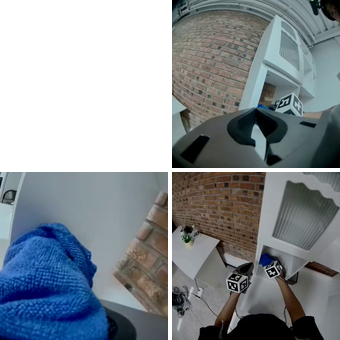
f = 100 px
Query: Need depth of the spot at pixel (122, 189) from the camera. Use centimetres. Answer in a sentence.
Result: It's about 10.1 cm away.
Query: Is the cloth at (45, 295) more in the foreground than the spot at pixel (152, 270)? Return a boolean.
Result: true
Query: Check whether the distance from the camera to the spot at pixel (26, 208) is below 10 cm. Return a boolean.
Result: true
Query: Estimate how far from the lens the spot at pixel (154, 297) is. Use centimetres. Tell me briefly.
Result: Maybe 23.7 cm.
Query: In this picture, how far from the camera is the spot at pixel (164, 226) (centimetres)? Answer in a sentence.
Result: It's about 21.9 cm away.
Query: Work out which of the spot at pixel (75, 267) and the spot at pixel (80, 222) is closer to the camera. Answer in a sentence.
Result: The closer one is the spot at pixel (75, 267).
